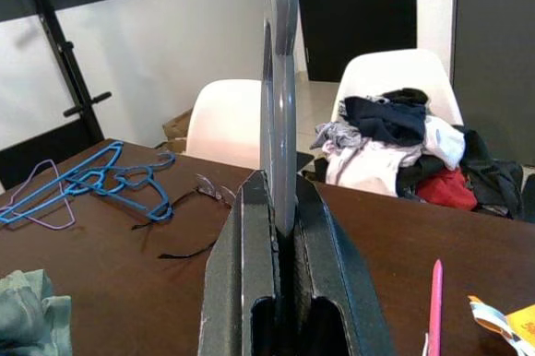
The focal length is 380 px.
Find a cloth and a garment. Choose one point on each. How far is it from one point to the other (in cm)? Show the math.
Cloth: at (443, 189), depth ~ 83.6 cm
Garment: at (390, 123), depth ~ 86.3 cm
Gap in the image plane ~ 18.4 cm
Depth gap = 86.3 - 83.6 = 2.7 cm
Distance = sqrt(gap in the image plane**2 + depth gap**2) = sqrt(18.4**2 + 2.7**2) = 18.6 cm
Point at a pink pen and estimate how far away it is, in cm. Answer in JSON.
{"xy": [437, 272], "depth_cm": 39.7}
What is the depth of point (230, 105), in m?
0.937
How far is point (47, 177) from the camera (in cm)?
83.1
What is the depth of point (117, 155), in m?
0.860
